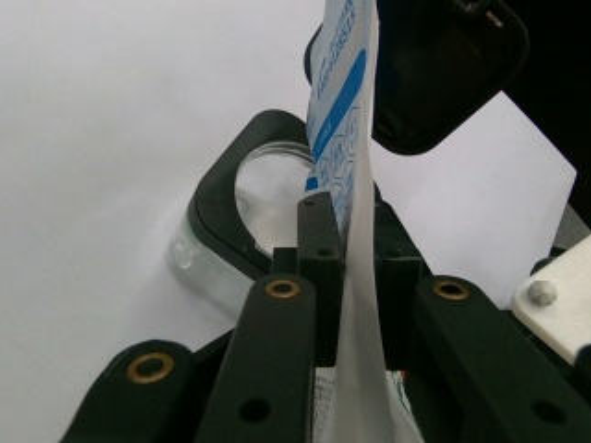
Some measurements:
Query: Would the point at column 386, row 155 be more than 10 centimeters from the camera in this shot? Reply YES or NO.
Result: YES
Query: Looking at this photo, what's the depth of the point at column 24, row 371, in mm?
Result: Approx. 177 millimeters
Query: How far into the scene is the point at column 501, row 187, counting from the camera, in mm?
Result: Approx. 371 millimeters
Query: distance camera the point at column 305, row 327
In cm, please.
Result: Approx. 6.5 centimeters
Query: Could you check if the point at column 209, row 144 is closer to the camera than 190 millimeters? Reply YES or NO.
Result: NO
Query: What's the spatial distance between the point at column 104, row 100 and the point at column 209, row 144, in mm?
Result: Approx. 66 millimeters
